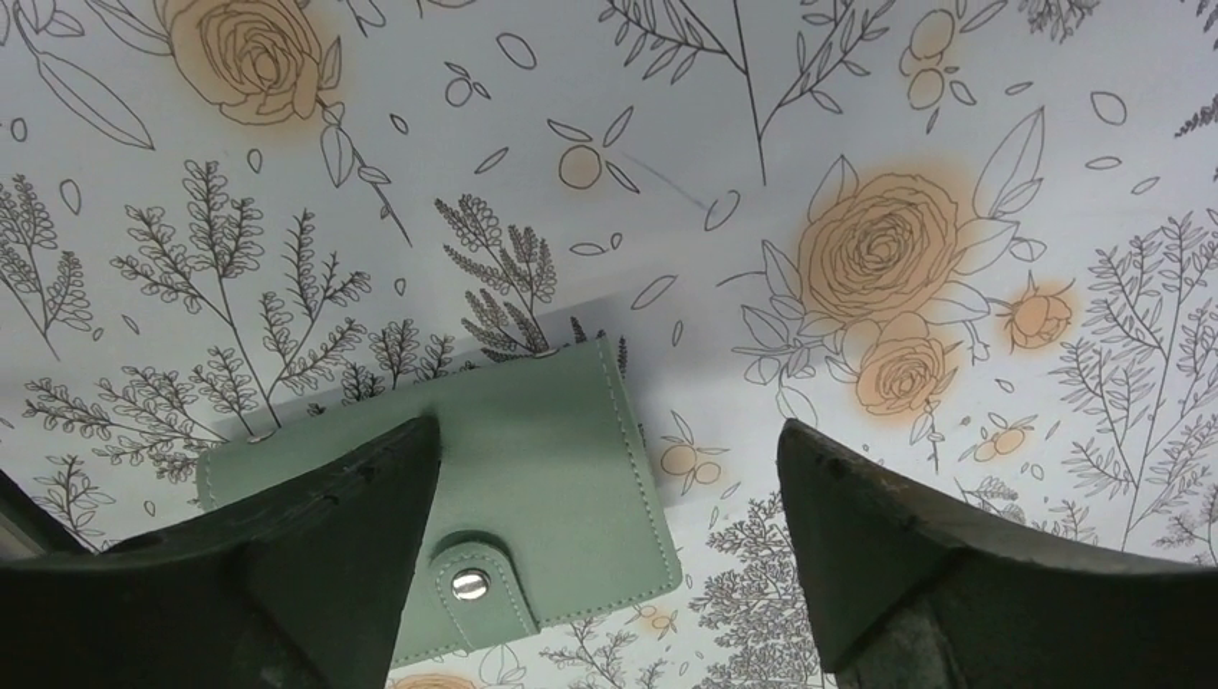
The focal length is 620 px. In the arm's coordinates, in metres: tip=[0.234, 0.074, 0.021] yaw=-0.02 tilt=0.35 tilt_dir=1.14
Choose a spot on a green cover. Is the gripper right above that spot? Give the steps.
Green cover: pixel (547, 516)
Spot straight below the gripper: (602, 428)
Gap right in the picture: about -0.015 m
Gap up in the picture: about -0.024 m
Picture right, in the arm's axes = (cos(yaw), sin(yaw)) = (cos(-0.02), sin(-0.02)) = (1.000, -0.020)
Picture up, in the arm's axes = (-sin(yaw), cos(yaw)) = (0.020, 1.000)
Move = gap right * picture right + gap up * picture up = -0.015 * (1.000, -0.020) + (-0.024) * (0.020, 1.000) = (-0.015, -0.024) m
Goal = tip + move = (0.234, 0.074) + (-0.015, -0.024) = (0.219, 0.050) m
Distance to move = sqrt((-0.015)^2 + (-0.024)^2) = 0.028 m
Lined up (within 0.02 m)? 0.028 >= 0.02, so no
